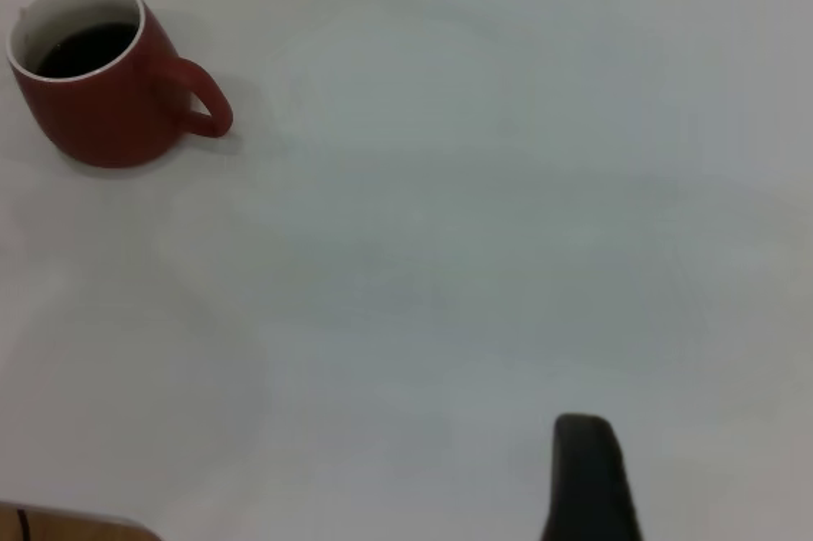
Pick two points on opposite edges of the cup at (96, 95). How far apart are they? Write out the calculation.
Actual size ≈ 10.0 cm
Edge pixels: (49, 138), (166, 34)
Size in pixels = √((166 − 49)² + (138 − 34)²) = 157 px
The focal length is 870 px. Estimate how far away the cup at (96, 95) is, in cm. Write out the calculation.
Distance from the camera = focal length × actual size ÷ size in pixels = 870 × 10.0 ÷ 157 = 55.4 cm
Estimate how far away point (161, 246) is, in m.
0.548
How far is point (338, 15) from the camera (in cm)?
64.8
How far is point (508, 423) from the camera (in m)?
0.492
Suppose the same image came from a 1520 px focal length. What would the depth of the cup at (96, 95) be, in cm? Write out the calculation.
Distance from the camera = focal length × actual size ÷ size in pixels = 1520 × 10.0 ÷ 157 = 96.8 cm
